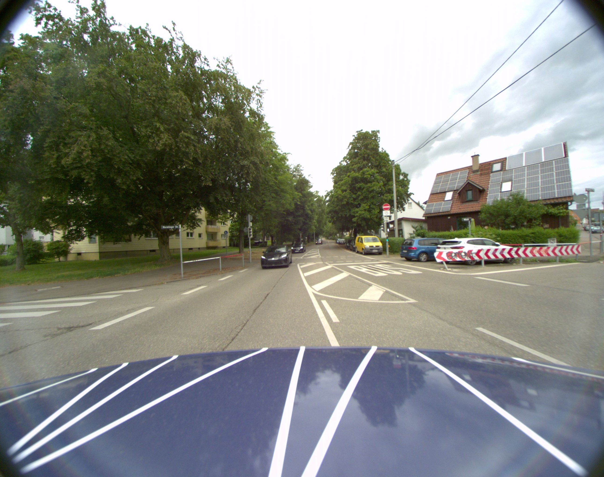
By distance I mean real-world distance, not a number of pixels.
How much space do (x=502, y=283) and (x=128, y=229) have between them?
2438 cm

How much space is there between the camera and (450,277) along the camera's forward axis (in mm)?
8934

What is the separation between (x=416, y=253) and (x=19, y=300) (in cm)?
1992

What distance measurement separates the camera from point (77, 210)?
14.4 meters

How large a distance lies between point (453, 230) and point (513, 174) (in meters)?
7.25

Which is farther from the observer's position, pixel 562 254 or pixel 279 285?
pixel 562 254

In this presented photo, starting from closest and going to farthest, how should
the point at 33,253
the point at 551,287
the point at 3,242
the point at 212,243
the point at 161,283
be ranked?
the point at 551,287 → the point at 161,283 → the point at 33,253 → the point at 212,243 → the point at 3,242

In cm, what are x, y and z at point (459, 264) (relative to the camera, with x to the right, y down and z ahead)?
(857, 127, 1161)

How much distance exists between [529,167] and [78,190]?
1377 inches

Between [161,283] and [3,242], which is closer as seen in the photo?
[161,283]

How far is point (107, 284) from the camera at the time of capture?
1121 centimetres

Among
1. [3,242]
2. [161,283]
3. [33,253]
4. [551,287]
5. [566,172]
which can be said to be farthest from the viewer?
[3,242]

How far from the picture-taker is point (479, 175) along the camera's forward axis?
74.2 feet

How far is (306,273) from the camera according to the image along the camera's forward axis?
38.7ft

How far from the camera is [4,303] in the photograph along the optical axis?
836 centimetres

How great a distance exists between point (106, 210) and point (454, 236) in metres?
26.6

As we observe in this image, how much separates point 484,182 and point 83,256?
43.8 metres

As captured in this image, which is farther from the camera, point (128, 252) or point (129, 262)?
point (128, 252)

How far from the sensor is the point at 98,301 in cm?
778

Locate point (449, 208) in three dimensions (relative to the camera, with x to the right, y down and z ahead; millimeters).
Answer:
(15089, -3297, 21900)

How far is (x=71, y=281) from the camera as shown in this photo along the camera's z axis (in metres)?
12.4

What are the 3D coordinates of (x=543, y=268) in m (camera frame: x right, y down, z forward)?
(11.52, 1.33, 10.17)

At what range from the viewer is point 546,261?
40.7 feet
